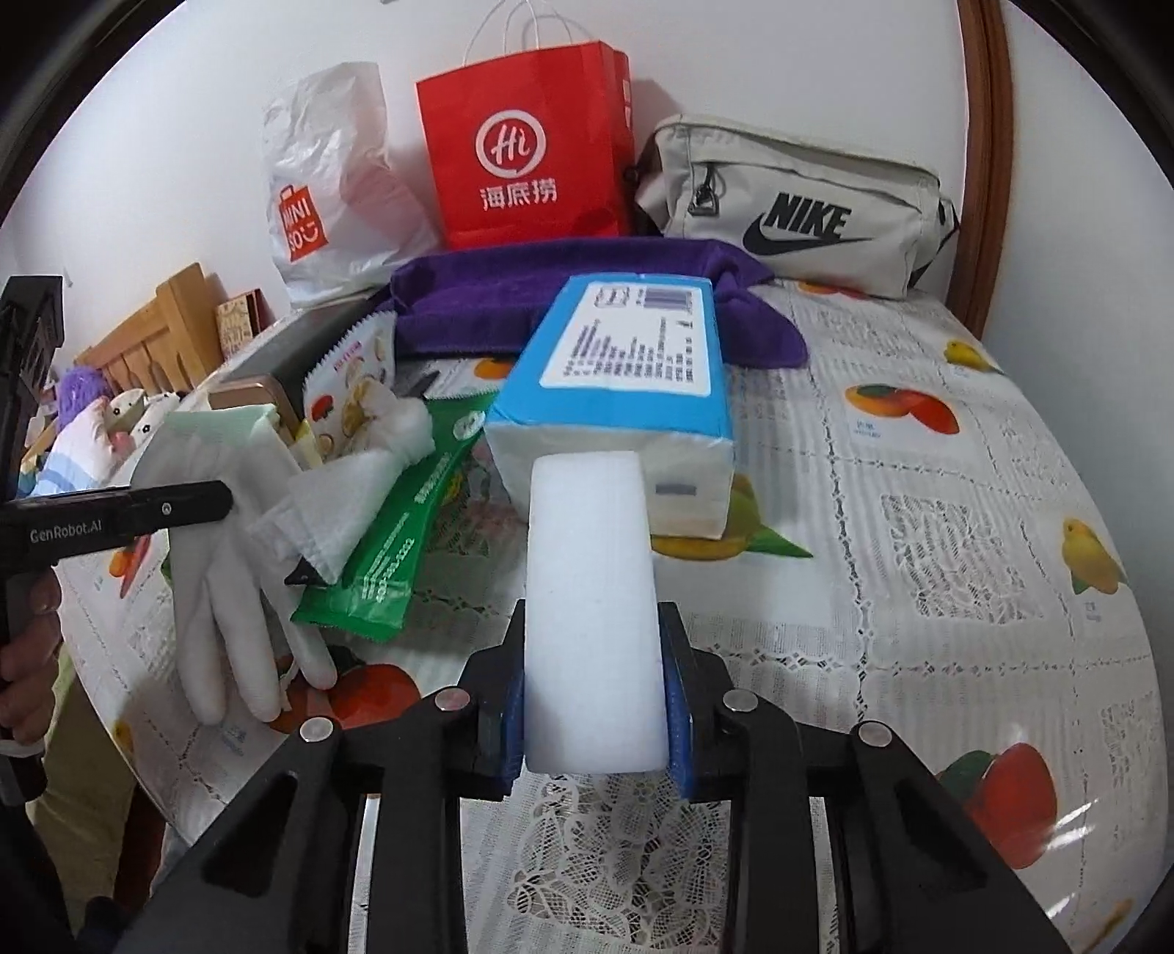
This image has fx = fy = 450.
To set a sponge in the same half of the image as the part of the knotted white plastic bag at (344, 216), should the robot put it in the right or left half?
left
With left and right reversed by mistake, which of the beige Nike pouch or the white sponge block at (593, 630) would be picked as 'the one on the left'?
the beige Nike pouch
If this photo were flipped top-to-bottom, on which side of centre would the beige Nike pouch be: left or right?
right
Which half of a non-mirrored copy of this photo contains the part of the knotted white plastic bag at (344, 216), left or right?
left
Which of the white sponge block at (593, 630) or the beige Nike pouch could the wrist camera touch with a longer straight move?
the beige Nike pouch
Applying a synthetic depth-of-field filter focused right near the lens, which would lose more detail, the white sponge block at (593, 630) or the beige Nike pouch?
the beige Nike pouch
